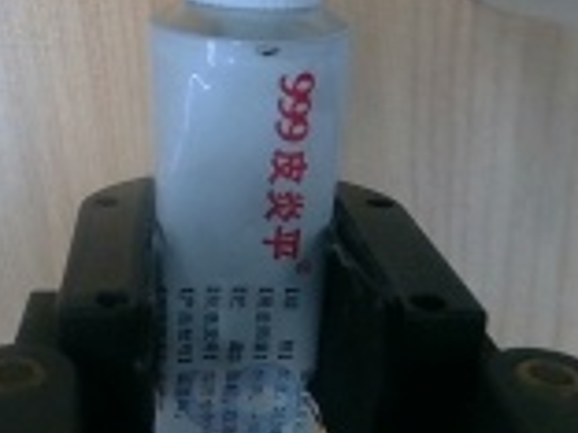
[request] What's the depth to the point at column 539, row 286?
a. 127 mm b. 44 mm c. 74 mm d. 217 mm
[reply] d.
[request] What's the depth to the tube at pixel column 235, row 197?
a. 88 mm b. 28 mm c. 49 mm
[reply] a.
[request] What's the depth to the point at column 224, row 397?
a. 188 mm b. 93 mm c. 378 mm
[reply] b.
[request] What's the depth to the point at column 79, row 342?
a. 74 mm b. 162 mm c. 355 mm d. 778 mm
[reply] a.
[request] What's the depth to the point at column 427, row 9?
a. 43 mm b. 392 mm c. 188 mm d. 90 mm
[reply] c.
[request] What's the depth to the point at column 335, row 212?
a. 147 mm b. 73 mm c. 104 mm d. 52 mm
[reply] c.
